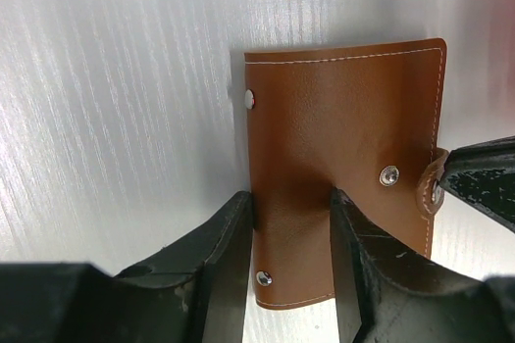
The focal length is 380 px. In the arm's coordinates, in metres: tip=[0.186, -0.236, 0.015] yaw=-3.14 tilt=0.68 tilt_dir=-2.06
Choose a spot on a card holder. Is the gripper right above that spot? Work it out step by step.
Card holder: pixel (341, 130)
Where the gripper would land: (289, 199)
Offset right in the picture ≈ 0.017 m
Offset up in the picture ≈ 0.028 m
Picture right, in the arm's axes = (cos(yaw), sin(yaw)) = (cos(-3.14), sin(-3.14)) = (-1.000, -0.002)
Picture up, in the arm's axes = (-sin(yaw), cos(yaw)) = (0.002, -1.000)
Move = offset right * picture right + offset up * picture up = 0.017 * (-1.000, -0.002) + 0.028 * (0.002, -1.000) = (-0.017, -0.028) m
Goal = tip + move = (0.186, -0.236) + (-0.017, -0.028) = (0.169, -0.264) m
Length of the move = sqrt((-0.017)^2 + (-0.028)^2) = 0.033 m
Lined up (within 0.02 m)? 0.033 >= 0.02, so no
